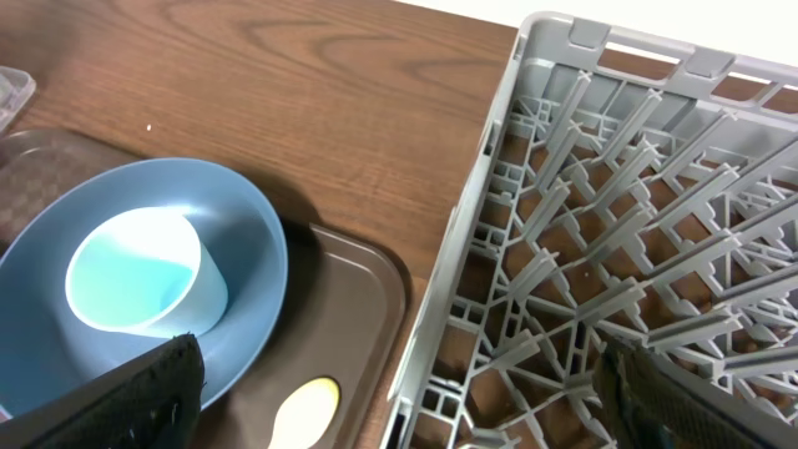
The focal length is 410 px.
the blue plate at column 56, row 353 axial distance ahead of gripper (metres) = 0.147
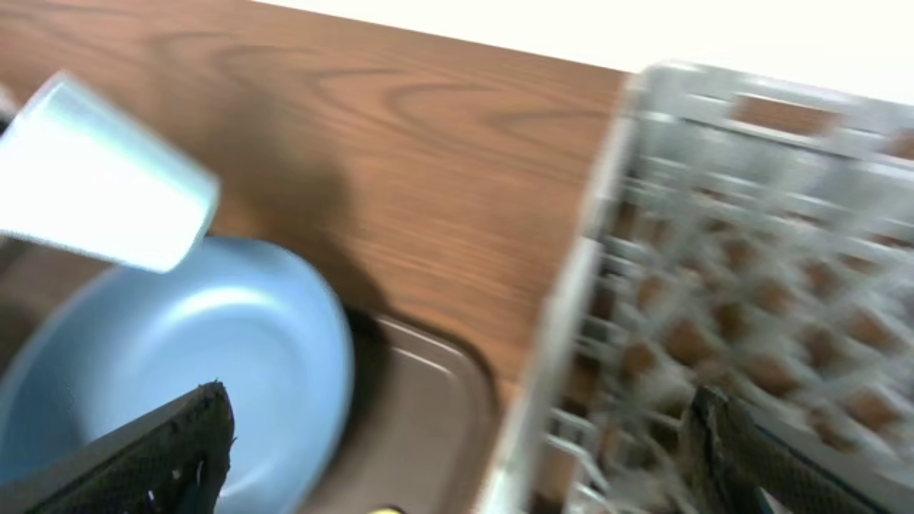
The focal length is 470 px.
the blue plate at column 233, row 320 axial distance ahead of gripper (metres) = 0.206
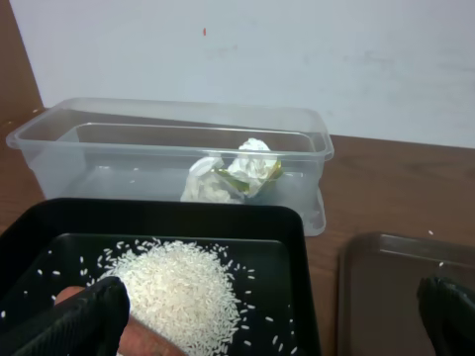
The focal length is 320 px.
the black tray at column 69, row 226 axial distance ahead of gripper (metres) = 0.215
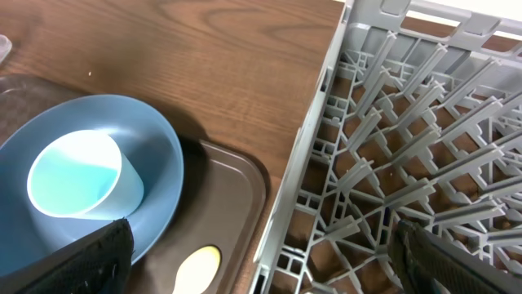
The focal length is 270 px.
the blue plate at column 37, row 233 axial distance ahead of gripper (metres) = 0.139
